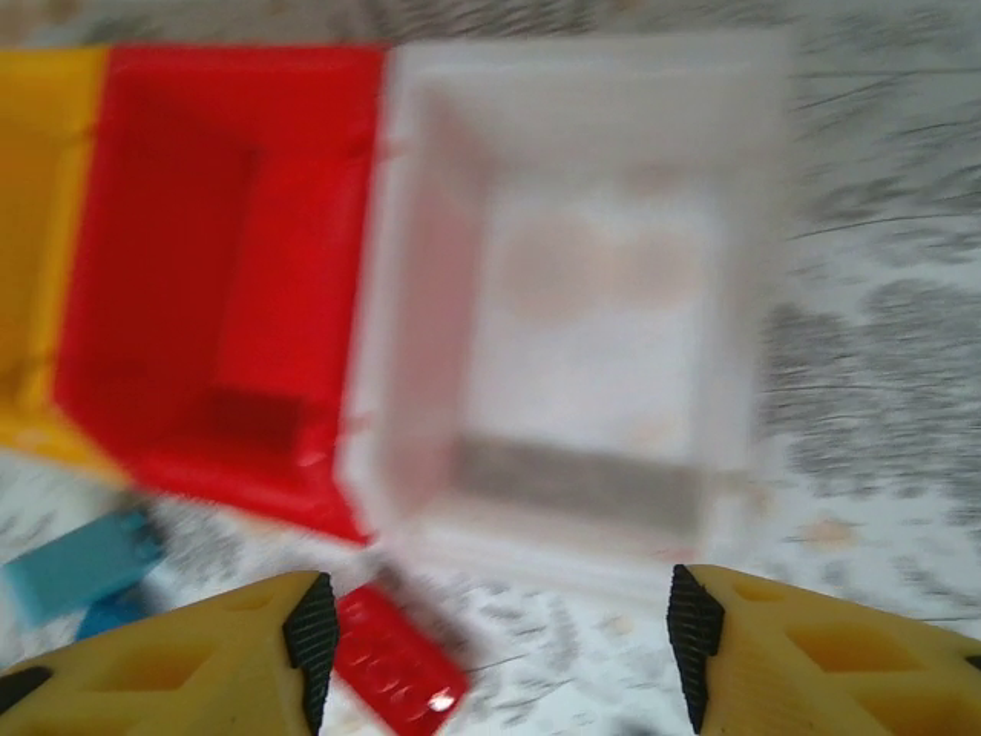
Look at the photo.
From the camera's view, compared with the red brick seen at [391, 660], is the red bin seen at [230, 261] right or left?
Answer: Left
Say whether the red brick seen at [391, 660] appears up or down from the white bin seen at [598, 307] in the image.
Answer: Down
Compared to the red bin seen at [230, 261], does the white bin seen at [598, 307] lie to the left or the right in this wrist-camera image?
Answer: Right
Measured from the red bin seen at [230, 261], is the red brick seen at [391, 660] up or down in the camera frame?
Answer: Down
